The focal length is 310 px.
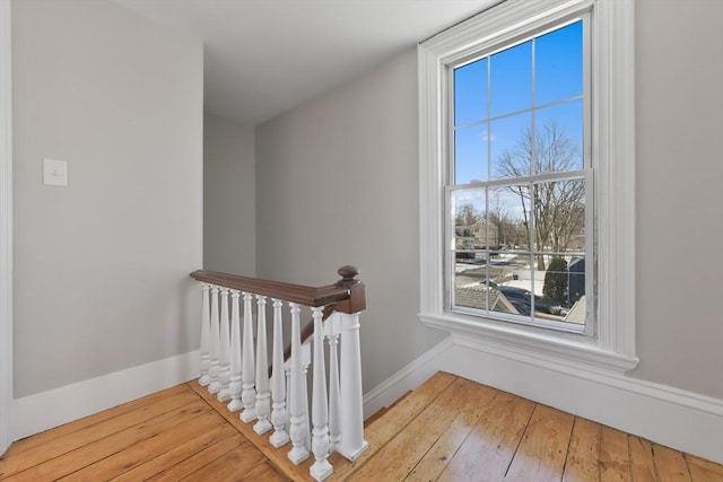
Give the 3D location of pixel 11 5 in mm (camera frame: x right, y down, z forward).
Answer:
(-1655, -1118, 1463)

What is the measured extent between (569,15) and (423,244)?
4.79ft

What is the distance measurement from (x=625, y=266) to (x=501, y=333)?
2.24 feet

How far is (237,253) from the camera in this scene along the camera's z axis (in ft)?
11.6

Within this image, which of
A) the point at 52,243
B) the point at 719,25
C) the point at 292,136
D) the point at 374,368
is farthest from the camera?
the point at 292,136

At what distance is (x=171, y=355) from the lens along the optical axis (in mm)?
1979

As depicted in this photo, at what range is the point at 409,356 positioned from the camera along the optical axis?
7.35 ft

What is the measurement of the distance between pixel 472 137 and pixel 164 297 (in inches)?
87.7

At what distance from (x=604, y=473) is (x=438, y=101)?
2.08 m

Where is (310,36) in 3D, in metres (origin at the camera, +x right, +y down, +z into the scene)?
(-0.34, -1.36, 2.06)

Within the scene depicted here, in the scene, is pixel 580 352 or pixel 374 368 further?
pixel 374 368

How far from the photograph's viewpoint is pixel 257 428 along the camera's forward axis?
1.47 m

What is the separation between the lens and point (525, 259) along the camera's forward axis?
178 cm

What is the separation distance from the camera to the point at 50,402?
1562mm

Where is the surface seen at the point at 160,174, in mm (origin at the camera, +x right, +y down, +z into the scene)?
(-1257, -418, 1938)

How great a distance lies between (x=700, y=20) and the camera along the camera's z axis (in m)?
1.28

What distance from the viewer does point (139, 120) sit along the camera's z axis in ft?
6.07

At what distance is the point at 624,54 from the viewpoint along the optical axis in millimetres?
1419

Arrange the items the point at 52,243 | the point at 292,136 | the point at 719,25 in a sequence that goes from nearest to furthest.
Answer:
the point at 719,25 < the point at 52,243 < the point at 292,136

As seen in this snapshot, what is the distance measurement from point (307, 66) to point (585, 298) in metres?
2.44

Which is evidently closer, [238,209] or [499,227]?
[499,227]

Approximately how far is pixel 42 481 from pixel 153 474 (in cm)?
43

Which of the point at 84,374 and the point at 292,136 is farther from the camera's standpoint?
the point at 292,136
